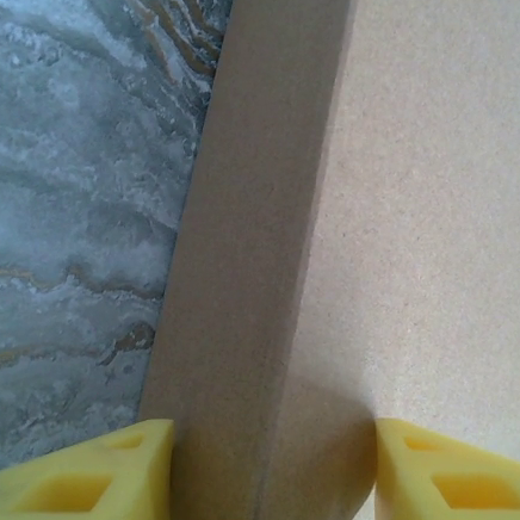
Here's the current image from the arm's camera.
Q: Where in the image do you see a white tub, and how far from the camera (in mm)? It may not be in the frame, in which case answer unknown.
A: unknown
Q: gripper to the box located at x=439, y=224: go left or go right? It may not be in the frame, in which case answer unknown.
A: Right.
